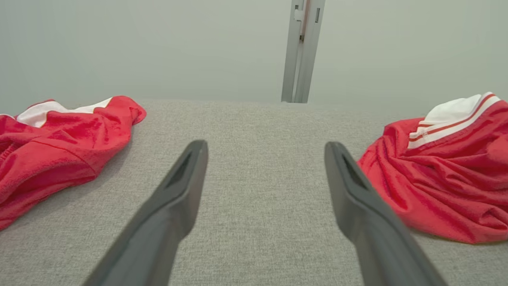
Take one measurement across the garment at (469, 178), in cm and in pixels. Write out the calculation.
True span ≈ 14.6 cm
Edges: (461, 241), (481, 95)
Apparent span = √((481 − 461)² + (241 − 95)²) = 147 px
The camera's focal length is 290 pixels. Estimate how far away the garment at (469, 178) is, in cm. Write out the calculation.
Distance from the camera = focal length × true span ÷ apparent span = 290 × 14.6 ÷ 147 = 28.8 cm
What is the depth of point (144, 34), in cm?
73.8
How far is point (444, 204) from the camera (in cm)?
27.5
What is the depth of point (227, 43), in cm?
76.9
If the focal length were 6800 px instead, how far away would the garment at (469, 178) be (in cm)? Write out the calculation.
Distance from the camera = focal length × true span ÷ apparent span = 6800 × 14.6 ÷ 147 = 675.4 cm
